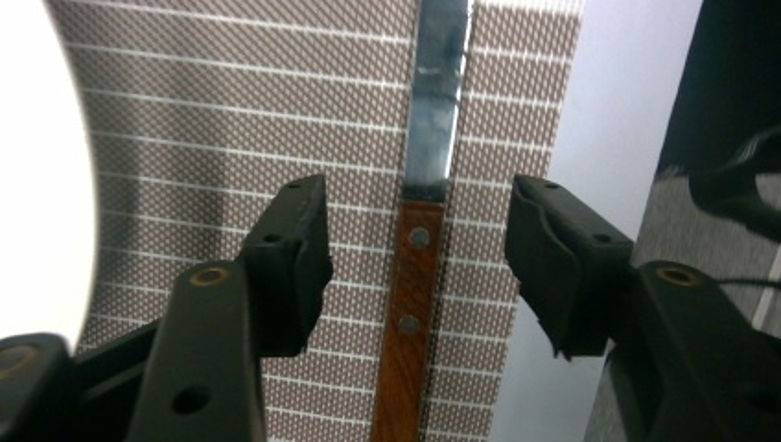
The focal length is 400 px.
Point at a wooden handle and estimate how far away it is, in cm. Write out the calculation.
Location: (409, 312)
Opposite edges: (388, 320), (430, 325)
Size in the image = sqrt((430 - 388)**2 + (325 - 320)**2) = 42 px
Real size ~ 1.3 cm
Distance = focal length * real size / size in the image = 400 * 1.3 / 42 = 12.4 cm
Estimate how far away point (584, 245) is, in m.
0.07
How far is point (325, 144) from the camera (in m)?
0.12
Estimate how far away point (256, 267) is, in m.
0.07
